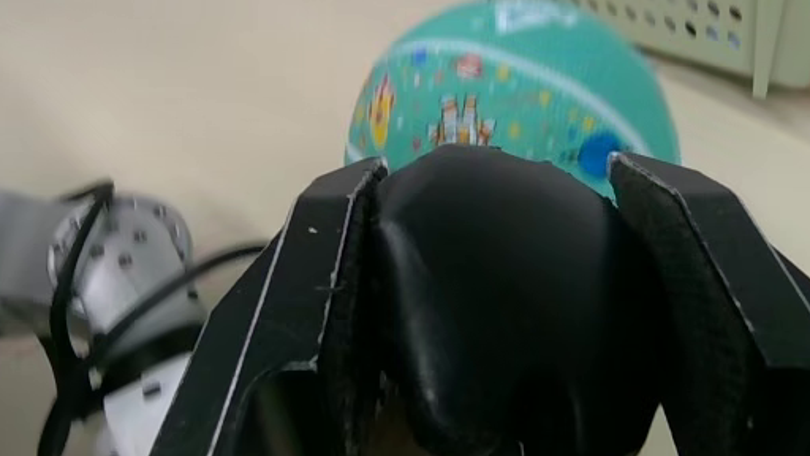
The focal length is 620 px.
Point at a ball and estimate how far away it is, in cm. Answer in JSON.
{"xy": [527, 78], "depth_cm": 27.2}
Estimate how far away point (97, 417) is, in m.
0.246
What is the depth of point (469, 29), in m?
0.294
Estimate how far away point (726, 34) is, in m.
0.530
